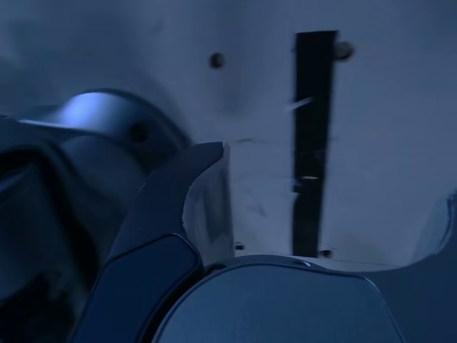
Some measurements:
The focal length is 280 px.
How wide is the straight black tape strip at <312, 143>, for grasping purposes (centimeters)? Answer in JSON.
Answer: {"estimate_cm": 1.9}
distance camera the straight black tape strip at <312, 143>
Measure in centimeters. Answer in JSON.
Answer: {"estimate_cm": 16.4}
